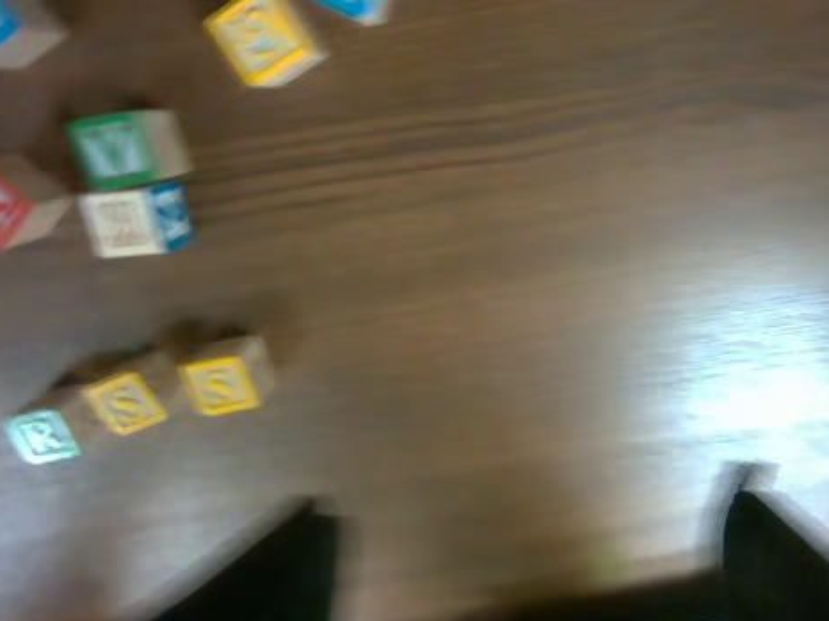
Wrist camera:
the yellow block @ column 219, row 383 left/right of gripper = left
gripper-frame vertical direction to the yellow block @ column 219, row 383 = down
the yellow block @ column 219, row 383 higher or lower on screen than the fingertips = higher
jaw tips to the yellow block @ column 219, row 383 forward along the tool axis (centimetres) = 18
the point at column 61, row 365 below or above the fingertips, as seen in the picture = above
